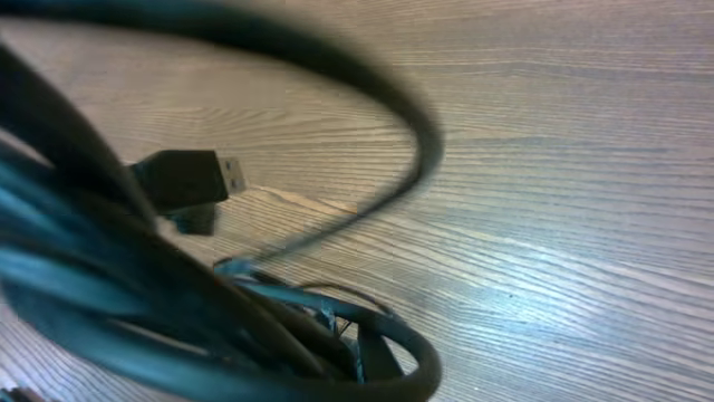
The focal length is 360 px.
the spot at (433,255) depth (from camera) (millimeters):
378
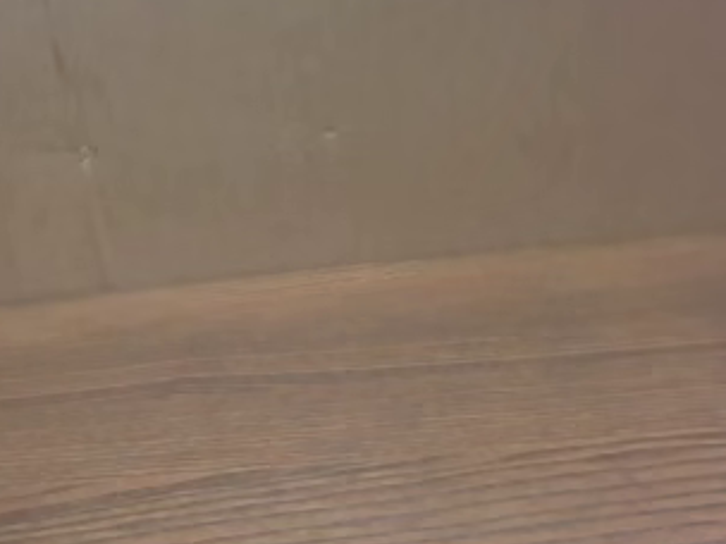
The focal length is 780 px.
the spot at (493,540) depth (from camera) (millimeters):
348
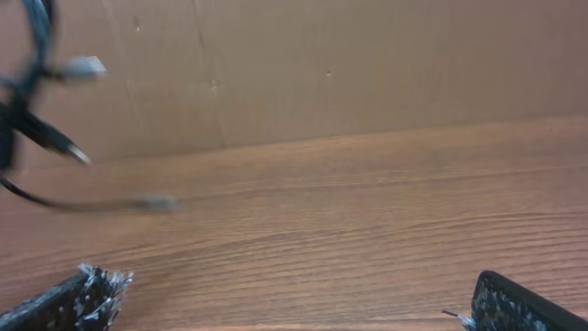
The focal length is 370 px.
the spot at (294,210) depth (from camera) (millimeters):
451
